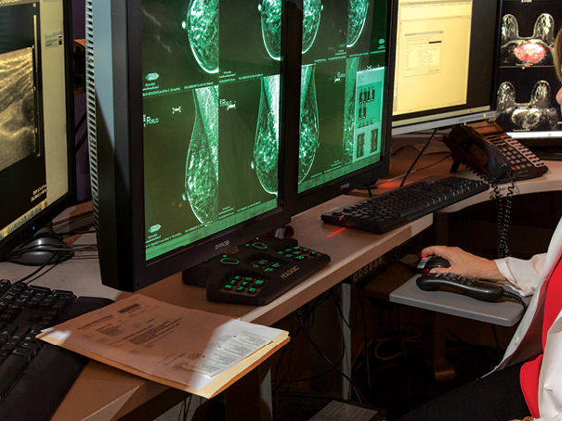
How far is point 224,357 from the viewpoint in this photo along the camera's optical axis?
1.03 meters

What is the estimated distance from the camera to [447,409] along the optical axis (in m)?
1.47

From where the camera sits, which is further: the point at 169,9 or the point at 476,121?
the point at 476,121

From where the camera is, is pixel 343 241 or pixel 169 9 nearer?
pixel 169 9

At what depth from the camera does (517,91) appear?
2447mm

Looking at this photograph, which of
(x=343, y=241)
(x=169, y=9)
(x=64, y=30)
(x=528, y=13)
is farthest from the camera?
(x=528, y=13)

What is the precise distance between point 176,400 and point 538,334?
2.90ft

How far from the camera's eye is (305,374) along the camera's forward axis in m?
2.50

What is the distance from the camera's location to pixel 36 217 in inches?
50.3

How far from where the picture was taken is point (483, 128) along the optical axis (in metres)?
2.32

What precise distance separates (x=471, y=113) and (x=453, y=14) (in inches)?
13.3

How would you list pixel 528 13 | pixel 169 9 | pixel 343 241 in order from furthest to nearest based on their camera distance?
pixel 528 13, pixel 343 241, pixel 169 9

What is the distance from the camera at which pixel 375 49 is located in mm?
1750

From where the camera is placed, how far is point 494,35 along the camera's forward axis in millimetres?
2313

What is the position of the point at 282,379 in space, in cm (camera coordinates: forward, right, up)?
(242, 1, -57)

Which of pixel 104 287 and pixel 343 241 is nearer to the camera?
pixel 104 287

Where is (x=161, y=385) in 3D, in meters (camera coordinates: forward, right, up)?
(1.00, -0.16, -0.24)

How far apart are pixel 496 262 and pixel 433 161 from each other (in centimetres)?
80

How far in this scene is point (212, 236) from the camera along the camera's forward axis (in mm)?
1257

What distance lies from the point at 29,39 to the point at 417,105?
130 centimetres

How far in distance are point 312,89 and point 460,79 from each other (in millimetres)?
928

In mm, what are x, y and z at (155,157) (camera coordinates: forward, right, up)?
(1106, -188, 81)

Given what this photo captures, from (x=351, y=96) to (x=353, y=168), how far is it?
178 mm
